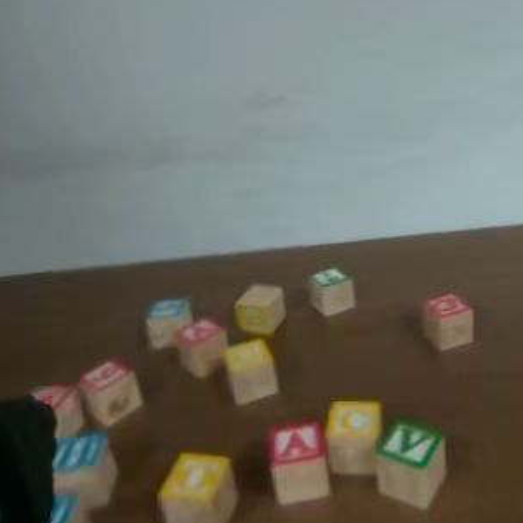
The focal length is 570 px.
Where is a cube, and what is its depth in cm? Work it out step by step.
Position in the image: (301, 475)
Edge pixels: (293, 426), (304, 498)
Apparent size = sqrt((304 - 293)**2 + (498 - 426)**2) = 73 px
Physical size ~ 4.0 cm
Depth = focal length * physical size / apparent size = 570 * 4.0 / 73 = 31.2 cm
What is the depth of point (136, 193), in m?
0.62
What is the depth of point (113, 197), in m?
0.62
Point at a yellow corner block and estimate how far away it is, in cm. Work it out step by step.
Position in the image: (197, 475)
Edge pixels: (193, 501), (197, 454)
Apparent size = sqrt((197 - 193)**2 + (501 - 454)**2) = 47 px
Physical size ~ 2.7 cm
Depth = focal length * physical size / apparent size = 570 * 2.7 / 47 = 32.7 cm
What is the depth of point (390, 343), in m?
0.46
